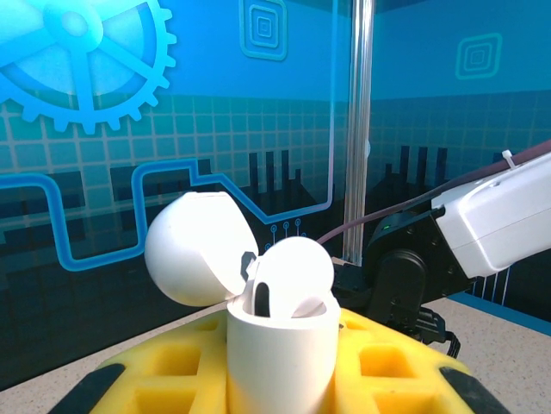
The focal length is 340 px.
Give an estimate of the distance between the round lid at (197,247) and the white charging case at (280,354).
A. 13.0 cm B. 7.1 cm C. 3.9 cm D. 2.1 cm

D.

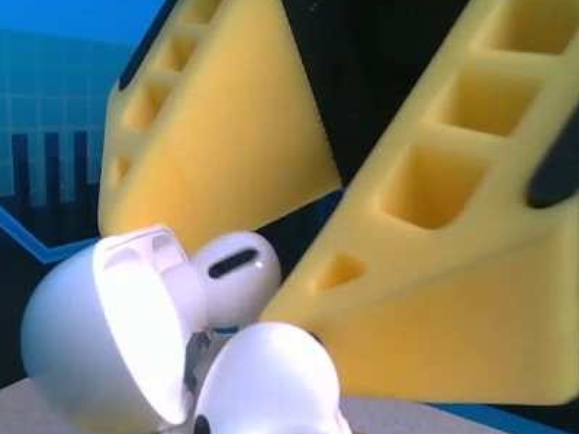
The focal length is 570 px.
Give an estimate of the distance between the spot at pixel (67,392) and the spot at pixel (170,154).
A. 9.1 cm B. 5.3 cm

B.

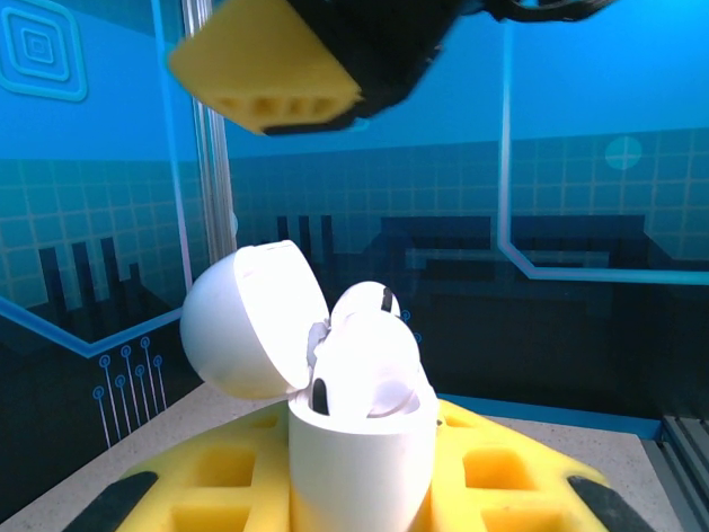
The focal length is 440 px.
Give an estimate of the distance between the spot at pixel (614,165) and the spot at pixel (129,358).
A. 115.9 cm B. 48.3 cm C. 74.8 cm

C.

